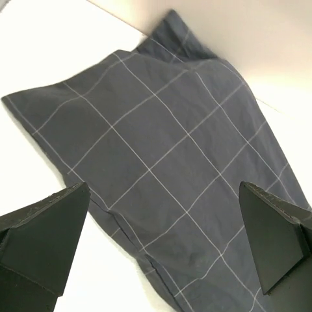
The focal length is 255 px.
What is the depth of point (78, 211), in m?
0.137
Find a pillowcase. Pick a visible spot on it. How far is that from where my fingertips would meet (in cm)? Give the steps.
Where the fingertips would meet: pixel (162, 187), depth ≈ 14.9 cm
Pillowcase: pixel (158, 163), depth ≈ 40.9 cm
Ahead = object depth - fingertip depth = 40.9 - 14.9 = 26.0 cm
Right of the fingertips ≈ -1.6 cm
Down from the fingertips ≈ -1.0 cm
Distance = √(ahead² + right² + down²) = √(26.0² + (-1.6)² + (-1.0)²) = 26.1 cm
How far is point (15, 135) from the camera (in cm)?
42.0
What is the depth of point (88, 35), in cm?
53.0
